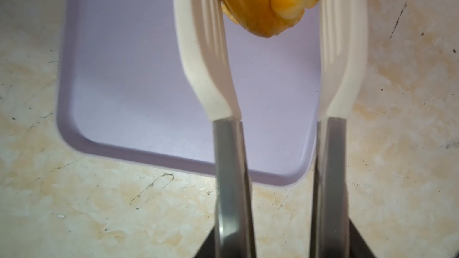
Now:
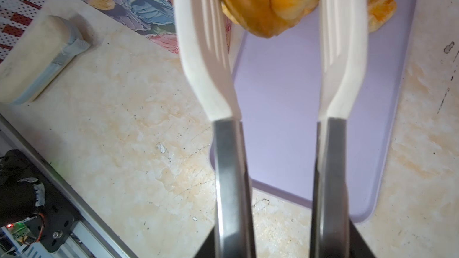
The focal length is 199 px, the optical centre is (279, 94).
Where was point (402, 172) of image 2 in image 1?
hidden
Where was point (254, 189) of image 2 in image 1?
[147, 164]
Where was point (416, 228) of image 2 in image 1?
[356, 176]
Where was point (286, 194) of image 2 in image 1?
[197, 163]
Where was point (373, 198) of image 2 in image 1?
[309, 152]
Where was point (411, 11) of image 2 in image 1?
out of view
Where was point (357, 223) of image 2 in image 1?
[290, 183]
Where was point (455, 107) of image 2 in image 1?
[411, 29]
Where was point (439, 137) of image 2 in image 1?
[390, 68]
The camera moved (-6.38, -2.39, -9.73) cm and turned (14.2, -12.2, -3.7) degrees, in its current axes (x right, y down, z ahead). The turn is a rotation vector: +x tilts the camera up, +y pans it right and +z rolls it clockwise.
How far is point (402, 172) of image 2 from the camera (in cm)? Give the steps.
Same point in image 1: hidden, so can't triangulate
Estimated depth ≈ 29.9 cm
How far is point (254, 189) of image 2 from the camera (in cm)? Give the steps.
Same point in image 1: (147, 164)
Lens distortion: small, but non-square pixels can throw off triangulation
Estimated depth ≈ 32.4 cm
